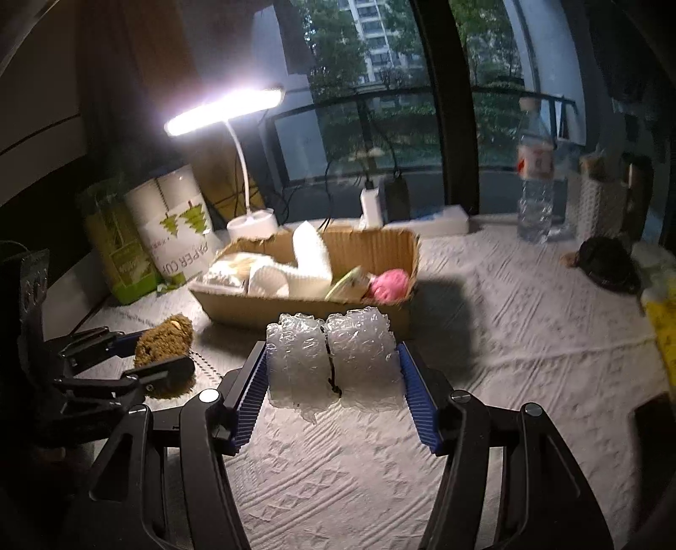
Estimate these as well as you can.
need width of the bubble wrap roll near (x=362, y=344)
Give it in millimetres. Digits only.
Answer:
28
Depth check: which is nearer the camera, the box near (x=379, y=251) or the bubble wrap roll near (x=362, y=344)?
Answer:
bubble wrap roll
